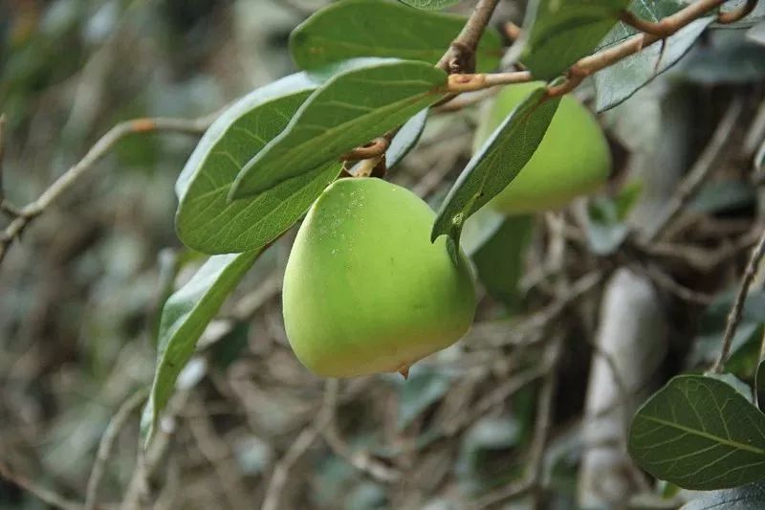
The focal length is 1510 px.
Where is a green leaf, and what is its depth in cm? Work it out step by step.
Location: (343, 118)
Edge pixels: (230, 190), (429, 64)
Span in pixels = sqrt((429 - 230)^2 + (190 - 64)^2) = 236 px
Real span: about 7.2 cm
Depth = focal length * real span / span in pixels = 1510 * 7.2 / 236 = 46.1 cm
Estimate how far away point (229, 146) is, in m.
0.469
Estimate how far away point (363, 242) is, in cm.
49.5
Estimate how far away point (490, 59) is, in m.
0.632
